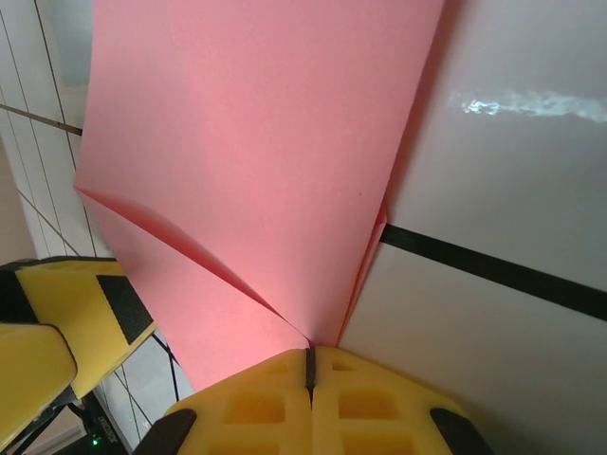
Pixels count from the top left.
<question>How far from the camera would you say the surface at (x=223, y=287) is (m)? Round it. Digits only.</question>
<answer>0.11</answer>
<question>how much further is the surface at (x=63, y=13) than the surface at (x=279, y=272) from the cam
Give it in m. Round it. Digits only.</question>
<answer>0.07</answer>
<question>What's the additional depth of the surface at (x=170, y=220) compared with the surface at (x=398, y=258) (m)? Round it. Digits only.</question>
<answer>0.05</answer>
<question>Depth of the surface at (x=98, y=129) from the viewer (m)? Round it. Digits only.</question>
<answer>0.14</answer>
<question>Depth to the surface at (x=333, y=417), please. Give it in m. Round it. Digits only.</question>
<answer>0.06</answer>
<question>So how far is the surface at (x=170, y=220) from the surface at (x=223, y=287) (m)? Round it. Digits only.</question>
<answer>0.03</answer>
